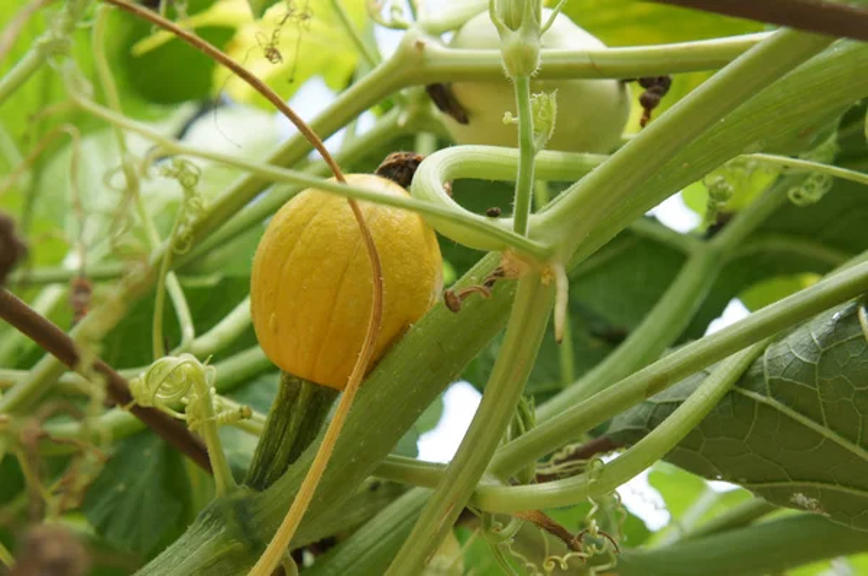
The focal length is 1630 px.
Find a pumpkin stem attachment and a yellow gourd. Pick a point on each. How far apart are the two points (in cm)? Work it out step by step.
Pumpkin stem attachment: at (288, 429), depth ≈ 54.4 cm
Yellow gourd: at (339, 281), depth ≈ 53.2 cm
Gap in the image plane ≈ 5.2 cm
Depth gap = 54.4 − 53.2 = 1.2 cm
Straight-line distance = √(gap in the image plane² + depth gap²) = √(5.2² + 1.2²) = 5.3 cm
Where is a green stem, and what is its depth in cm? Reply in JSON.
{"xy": [330, 187], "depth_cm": 41.4}
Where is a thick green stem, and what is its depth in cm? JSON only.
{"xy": [585, 60], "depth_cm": 57.0}
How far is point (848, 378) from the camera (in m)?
0.564
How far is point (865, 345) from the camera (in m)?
0.561
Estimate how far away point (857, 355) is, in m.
0.563
